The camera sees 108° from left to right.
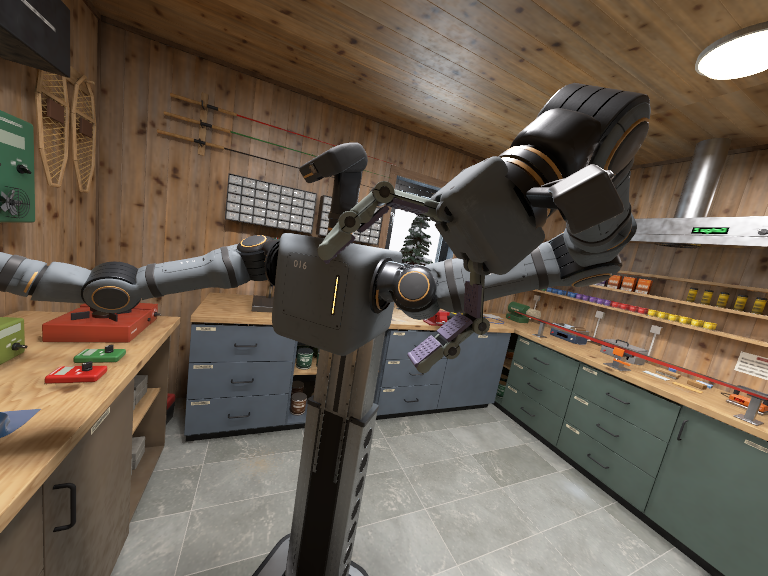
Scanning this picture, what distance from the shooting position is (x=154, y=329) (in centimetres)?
133.2

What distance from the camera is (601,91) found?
0.203 m

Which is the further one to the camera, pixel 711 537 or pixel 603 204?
pixel 711 537

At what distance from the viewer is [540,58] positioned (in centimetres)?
139.8

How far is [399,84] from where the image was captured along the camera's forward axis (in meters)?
1.824

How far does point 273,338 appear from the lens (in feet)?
5.975

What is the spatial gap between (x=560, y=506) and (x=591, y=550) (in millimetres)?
261

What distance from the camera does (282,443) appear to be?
1.928m

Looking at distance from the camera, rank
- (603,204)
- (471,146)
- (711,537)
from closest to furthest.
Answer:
1. (603,204)
2. (711,537)
3. (471,146)

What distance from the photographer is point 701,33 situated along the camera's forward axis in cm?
112.4

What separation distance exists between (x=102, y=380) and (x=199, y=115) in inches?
72.13

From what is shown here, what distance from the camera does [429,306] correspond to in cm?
52.8

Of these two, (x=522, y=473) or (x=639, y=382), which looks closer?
(x=639, y=382)

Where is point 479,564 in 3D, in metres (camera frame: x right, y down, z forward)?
(0.470, 1.361, 1.370)

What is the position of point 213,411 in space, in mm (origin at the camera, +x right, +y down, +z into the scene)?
(-1083, 785, 1768)

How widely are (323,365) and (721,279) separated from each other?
275.7 centimetres

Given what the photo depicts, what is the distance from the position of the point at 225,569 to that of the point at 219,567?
0.092ft

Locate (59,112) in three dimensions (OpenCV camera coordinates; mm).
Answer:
(-1551, -839, 1330)

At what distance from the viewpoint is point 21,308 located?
130.3cm

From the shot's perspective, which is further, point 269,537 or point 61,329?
point 269,537

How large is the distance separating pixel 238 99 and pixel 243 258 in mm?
1942

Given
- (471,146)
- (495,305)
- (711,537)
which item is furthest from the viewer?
(495,305)

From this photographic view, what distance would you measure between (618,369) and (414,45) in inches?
94.17
